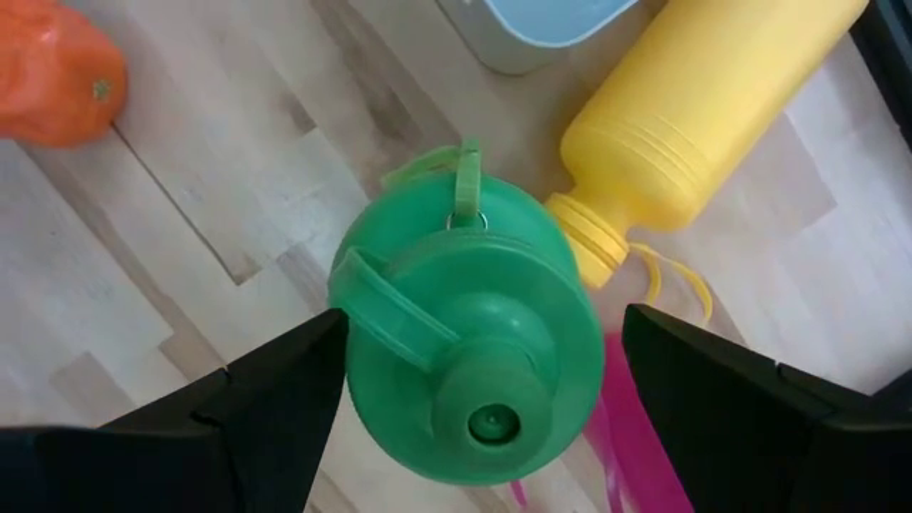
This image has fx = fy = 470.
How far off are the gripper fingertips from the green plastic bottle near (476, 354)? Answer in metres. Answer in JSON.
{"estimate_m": 0.030}
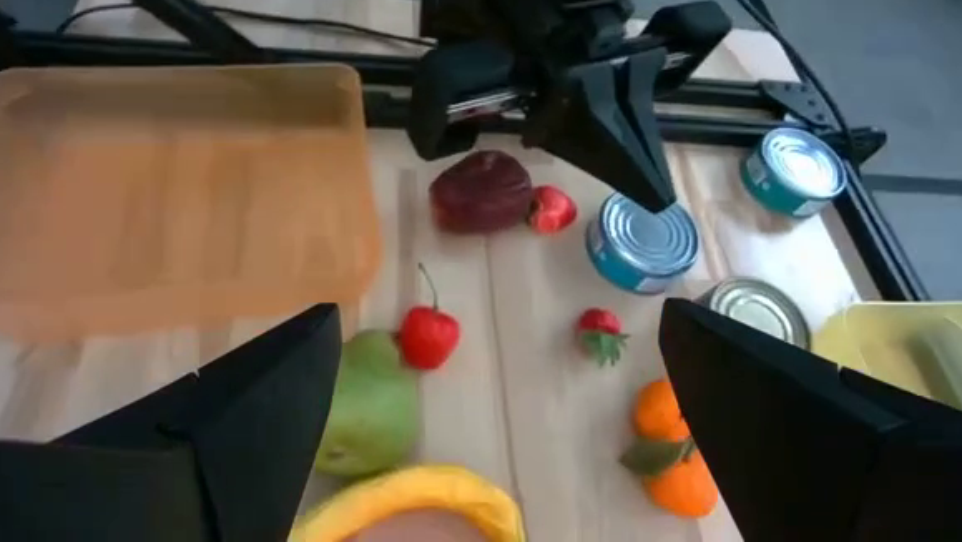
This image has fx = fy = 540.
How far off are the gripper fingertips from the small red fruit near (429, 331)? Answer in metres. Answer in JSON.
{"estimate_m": 0.258}
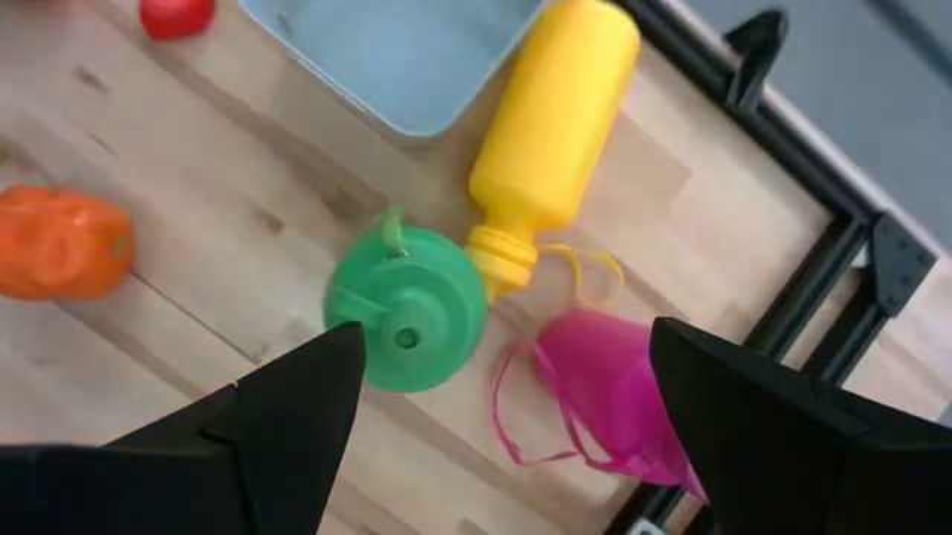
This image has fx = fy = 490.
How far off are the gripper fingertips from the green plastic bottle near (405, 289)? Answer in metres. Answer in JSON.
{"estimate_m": 0.059}
